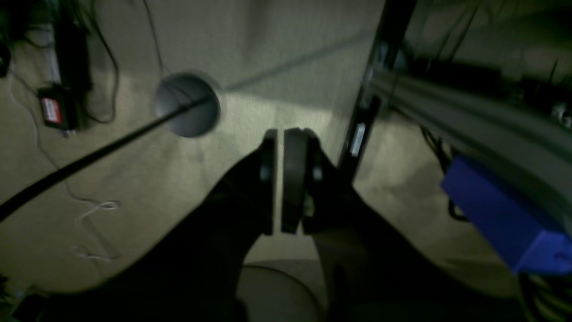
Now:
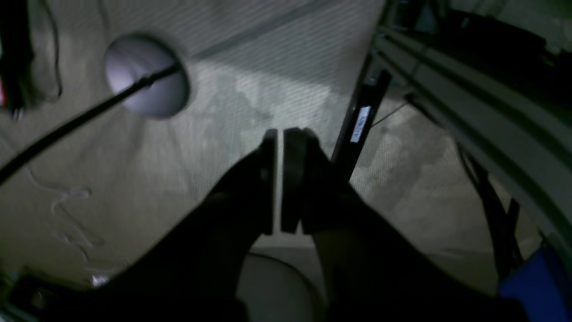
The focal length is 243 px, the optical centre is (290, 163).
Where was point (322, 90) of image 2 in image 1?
[326, 114]
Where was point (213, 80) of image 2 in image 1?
[238, 107]
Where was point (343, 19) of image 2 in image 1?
[341, 62]
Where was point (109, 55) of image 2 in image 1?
[159, 90]
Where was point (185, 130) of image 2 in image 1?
[211, 148]
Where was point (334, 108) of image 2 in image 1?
[336, 129]
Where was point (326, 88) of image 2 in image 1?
[329, 113]
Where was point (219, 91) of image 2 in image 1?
[243, 115]
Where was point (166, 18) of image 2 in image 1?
[207, 60]
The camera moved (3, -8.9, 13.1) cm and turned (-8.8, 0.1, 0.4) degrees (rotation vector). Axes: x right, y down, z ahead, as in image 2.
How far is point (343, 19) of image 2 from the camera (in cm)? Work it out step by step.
In image 1: (341, 62)
Lens distortion: small
Without the rotation = (341, 62) rotated by (8.8, -0.1, -0.4) degrees = (344, 15)
Disparity in y = 15 − 19 = -4 px, too small to triangulate
Estimated depth ≈ 52.4 cm
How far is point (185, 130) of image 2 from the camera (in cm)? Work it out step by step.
In image 1: (211, 148)
Lens distortion: small
Without the rotation = (211, 148) rotated by (8.8, -0.1, -0.4) degrees = (209, 110)
Disparity in x = 209 − 185 = 24 px
Pixels from centre = 209 − 290 = -81 px
Depth = (focal length × move right − pixels from centre × move ahead) ÷ disparity = (243 × 3 − (-81) × 13.1) ÷ 24 = (729 − (-1061.1)) ÷ 24 = 1790.1 ÷ 24 = 74.6 cm
